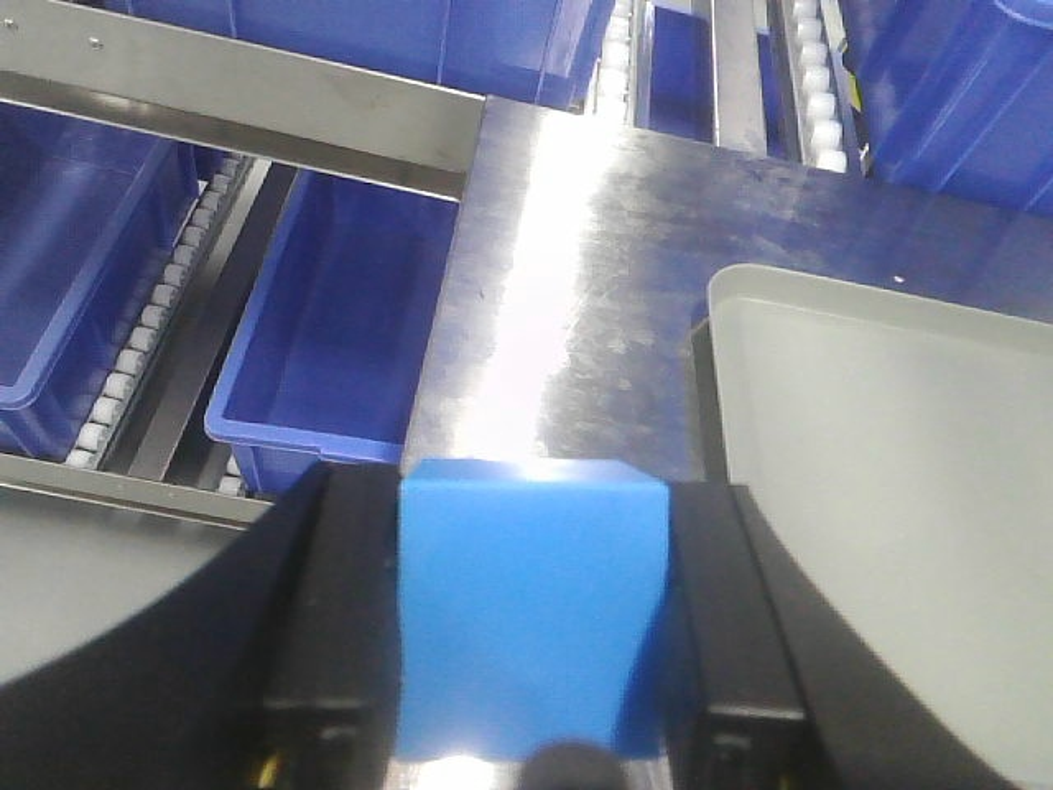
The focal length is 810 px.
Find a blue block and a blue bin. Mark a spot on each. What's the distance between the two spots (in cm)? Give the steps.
Blue block: at (532, 563), depth ≈ 9.8 cm
Blue bin: at (323, 362), depth ≈ 97.1 cm
Offset across the image ≈ 22.2 cm
Depth offset = 97.1 - 9.8 = 87.3 cm
Distance = √(offset across the image² + depth offset²) = √(22.2² + 87.3²) = 90.1 cm
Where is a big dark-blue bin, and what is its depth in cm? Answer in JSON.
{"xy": [956, 73], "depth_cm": 49.6}
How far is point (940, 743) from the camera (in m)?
0.068
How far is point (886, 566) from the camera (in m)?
0.337
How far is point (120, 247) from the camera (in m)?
0.899
